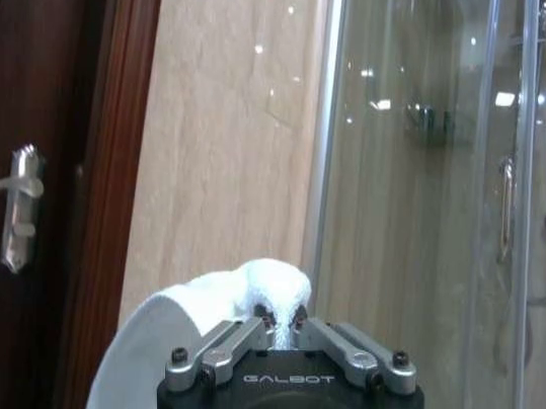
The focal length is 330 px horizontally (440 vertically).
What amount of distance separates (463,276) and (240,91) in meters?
0.545

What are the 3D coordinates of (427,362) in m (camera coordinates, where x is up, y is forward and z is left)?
(-0.251, 0.701, -0.326)

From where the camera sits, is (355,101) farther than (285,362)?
Yes

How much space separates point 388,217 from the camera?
2.627ft

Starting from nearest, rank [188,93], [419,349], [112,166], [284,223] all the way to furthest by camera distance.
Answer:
[112,166] → [188,93] → [419,349] → [284,223]

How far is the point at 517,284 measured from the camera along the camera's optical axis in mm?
644

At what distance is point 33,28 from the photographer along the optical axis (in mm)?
501

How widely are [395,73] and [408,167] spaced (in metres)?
0.201

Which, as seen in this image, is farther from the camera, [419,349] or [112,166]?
[419,349]

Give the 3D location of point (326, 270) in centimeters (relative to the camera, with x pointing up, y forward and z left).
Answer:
(-13.0, 86.3, -14.0)

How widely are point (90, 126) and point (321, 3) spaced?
27.02 inches

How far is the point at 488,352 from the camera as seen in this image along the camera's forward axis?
2.119ft

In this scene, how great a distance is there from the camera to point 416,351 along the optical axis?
0.717 metres

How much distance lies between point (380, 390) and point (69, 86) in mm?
596

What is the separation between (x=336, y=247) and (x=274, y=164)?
236 mm

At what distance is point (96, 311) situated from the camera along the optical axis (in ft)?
1.578

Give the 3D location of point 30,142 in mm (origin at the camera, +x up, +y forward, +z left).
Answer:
(74, 503, 381)

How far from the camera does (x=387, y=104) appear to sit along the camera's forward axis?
86.0cm

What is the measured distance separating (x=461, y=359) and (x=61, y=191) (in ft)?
2.530

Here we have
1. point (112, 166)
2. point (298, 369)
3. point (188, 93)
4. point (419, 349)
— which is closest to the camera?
point (298, 369)

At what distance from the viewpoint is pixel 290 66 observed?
2.724 feet

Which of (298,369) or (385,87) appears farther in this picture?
(385,87)

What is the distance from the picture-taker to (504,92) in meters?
0.696
